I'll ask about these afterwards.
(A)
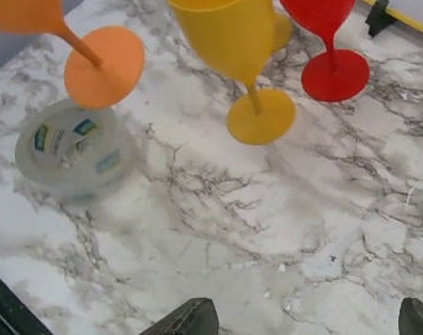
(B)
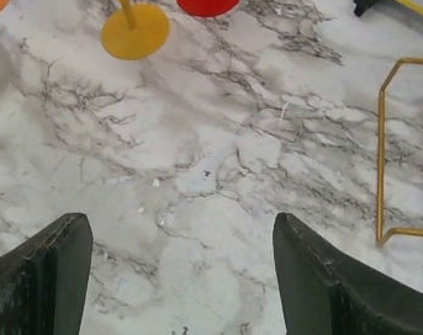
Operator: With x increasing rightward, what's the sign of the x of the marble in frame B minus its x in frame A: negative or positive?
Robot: Negative.
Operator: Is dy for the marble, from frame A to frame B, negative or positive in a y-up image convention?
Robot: Positive.
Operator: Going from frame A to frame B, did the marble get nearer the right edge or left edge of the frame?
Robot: Left edge.
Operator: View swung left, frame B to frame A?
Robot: Yes.
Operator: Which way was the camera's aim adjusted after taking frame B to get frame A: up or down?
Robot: Up.
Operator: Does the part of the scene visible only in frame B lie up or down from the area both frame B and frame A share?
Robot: Down.
